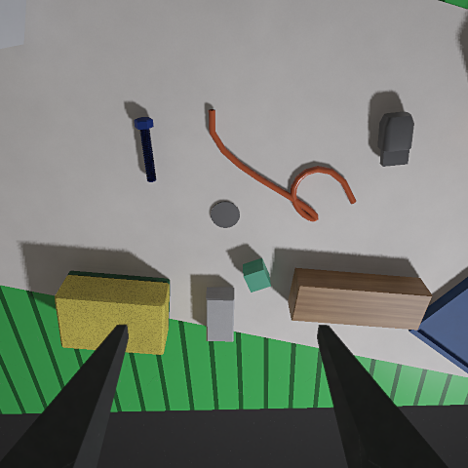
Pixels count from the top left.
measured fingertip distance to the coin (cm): 21.0
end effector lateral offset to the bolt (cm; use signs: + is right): -5.9
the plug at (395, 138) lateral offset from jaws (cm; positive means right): +12.6
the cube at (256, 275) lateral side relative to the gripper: right
